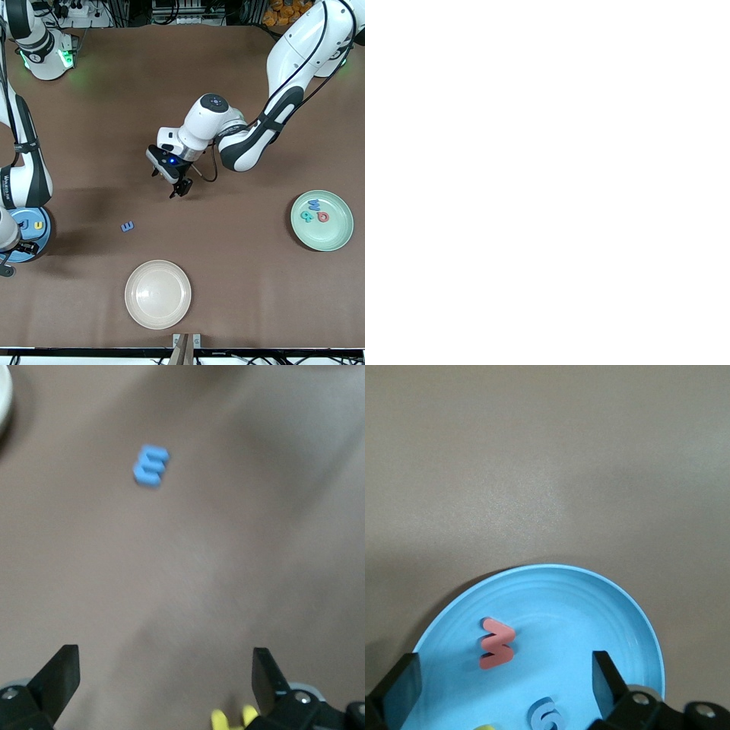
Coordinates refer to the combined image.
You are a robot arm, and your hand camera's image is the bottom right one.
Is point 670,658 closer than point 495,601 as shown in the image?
No

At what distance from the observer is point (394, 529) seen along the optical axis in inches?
7.67

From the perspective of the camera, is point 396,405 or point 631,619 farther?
point 631,619

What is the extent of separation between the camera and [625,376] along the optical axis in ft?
0.840

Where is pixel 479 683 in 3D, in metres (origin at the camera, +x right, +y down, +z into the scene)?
(-0.049, 0.099, 0.209)

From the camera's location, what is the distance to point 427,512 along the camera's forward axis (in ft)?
0.663

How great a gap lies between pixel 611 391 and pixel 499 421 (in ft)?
0.335

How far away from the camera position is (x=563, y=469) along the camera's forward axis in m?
0.237

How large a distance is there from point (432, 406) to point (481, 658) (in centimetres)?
18.3

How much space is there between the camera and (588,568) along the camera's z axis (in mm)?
244

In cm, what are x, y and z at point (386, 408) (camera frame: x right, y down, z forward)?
(-11.1, -9.6, 19.3)

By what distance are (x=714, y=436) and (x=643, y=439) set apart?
0.080 meters

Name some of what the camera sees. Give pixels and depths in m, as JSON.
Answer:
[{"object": "red letter", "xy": [496, 643], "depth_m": 0.209}, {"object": "blue letter", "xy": [545, 716], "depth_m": 0.220}, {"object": "plate", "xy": [585, 616], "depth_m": 0.235}]

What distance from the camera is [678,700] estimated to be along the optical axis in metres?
0.274

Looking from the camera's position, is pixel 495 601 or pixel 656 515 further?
pixel 656 515

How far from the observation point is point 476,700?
0.684ft

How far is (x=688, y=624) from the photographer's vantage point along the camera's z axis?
27.7 centimetres

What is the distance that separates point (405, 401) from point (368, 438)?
0.036 metres
